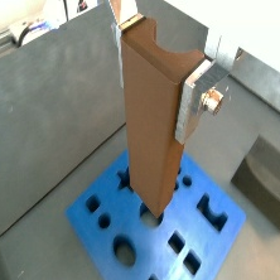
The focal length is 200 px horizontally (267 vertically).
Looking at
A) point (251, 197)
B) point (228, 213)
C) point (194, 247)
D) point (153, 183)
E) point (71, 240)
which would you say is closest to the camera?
point (153, 183)

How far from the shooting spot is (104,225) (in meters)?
0.36

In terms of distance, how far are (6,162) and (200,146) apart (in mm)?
400

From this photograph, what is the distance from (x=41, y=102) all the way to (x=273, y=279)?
487 millimetres

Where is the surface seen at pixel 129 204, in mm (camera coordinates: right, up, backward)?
(-19, -86, -347)

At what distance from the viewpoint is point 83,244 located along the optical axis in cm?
31.5

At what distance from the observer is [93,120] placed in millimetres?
446

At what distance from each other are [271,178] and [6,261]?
0.54 metres

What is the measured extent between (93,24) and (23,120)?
209mm

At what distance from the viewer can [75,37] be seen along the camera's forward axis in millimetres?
414

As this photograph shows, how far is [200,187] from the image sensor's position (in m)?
0.36

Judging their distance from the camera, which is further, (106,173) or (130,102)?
(106,173)

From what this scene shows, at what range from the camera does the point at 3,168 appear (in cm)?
35.1

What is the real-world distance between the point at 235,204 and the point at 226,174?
93 mm

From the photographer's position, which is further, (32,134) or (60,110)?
(60,110)

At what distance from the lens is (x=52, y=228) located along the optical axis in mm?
375

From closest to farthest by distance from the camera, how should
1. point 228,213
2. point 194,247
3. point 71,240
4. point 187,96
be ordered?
point 187,96 → point 194,247 → point 228,213 → point 71,240

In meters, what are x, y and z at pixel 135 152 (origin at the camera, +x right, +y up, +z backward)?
(-0.004, -0.008, -0.181)

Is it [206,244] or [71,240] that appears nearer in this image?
[206,244]

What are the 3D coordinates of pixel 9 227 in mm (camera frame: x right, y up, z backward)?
(-246, -124, -372)

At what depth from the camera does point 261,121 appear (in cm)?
50.4

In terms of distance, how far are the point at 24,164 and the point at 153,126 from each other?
0.32 m

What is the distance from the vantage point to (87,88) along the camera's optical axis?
0.43m
